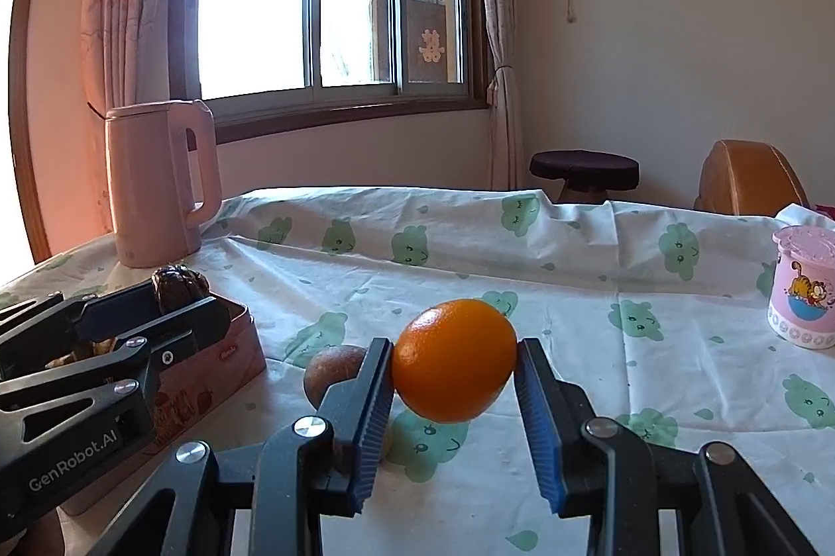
A laser rangefinder at the camera fires one pulse that strikes both the kiwi at pixel (338, 363) and the small orange fruit at pixel (455, 357). Does the reflection off the kiwi at pixel (338, 363) come back later? Format: JSON
Answer: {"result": "yes"}
Suppose a radar at the camera lens pinged once. Would the echo off the kiwi at pixel (338, 363) arrive after the echo off the small orange fruit at pixel (455, 357)? Format: JSON
Answer: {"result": "yes"}
